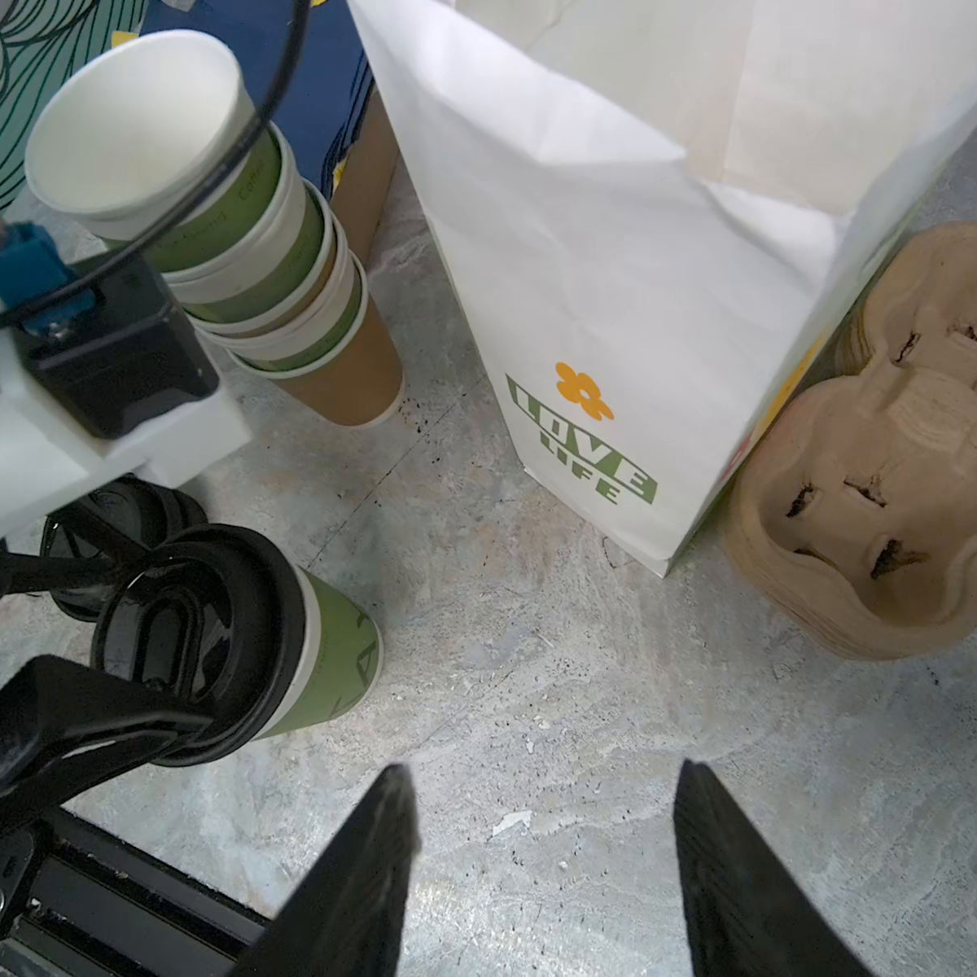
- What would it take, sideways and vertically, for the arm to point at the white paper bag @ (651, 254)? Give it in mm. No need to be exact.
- 22 mm right, 77 mm up
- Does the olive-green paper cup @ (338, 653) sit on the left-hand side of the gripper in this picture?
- yes
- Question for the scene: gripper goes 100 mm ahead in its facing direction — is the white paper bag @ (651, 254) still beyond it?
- no
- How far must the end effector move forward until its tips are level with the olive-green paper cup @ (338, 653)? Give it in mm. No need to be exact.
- 146 mm
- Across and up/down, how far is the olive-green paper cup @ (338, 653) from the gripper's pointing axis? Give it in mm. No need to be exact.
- 98 mm left, 106 mm down
